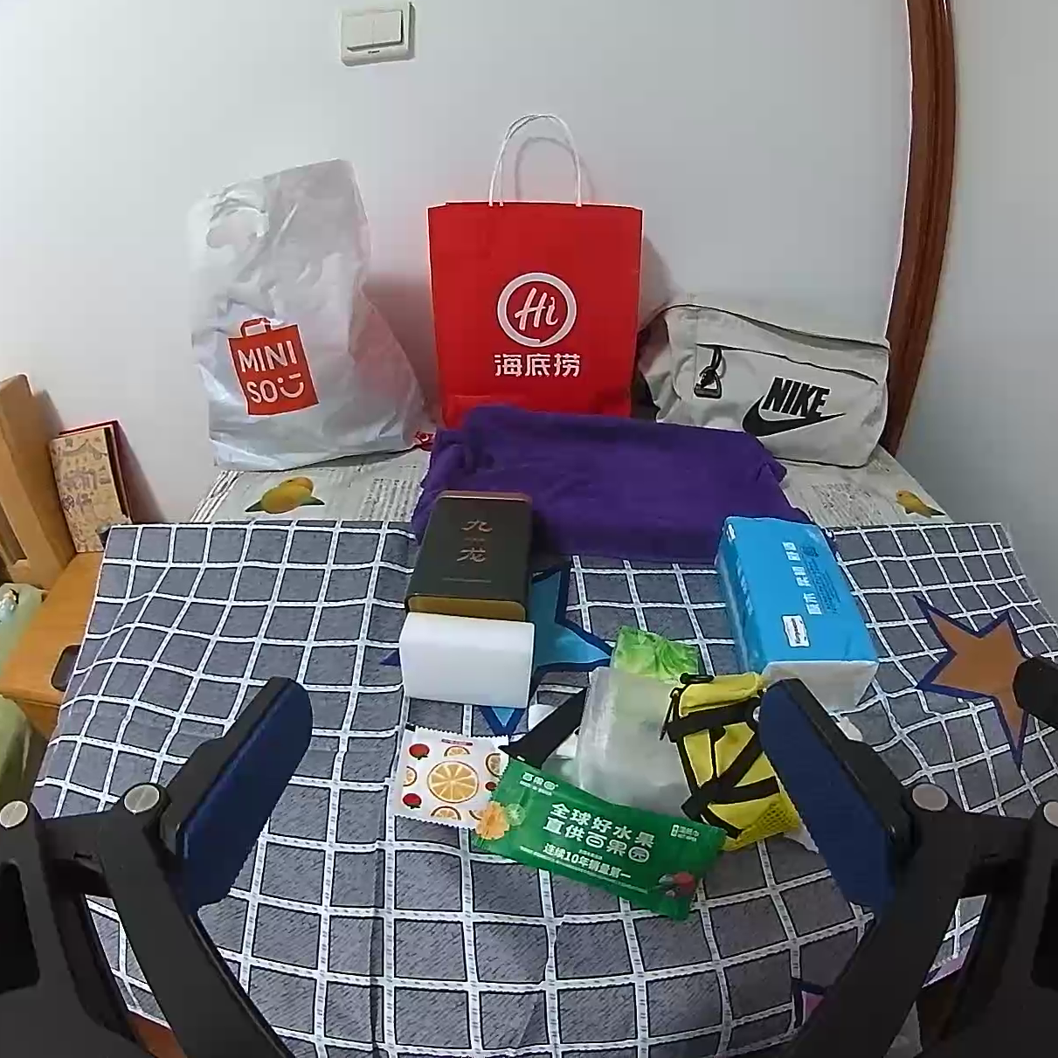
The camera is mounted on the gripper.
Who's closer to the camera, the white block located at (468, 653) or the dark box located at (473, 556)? The white block
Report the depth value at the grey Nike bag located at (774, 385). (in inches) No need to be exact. 23 in
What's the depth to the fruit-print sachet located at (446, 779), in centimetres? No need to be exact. 28 cm
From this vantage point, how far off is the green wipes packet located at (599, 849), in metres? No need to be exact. 0.24 m
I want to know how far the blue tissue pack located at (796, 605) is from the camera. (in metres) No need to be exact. 0.33 m
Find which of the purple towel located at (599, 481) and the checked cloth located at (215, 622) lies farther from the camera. The purple towel
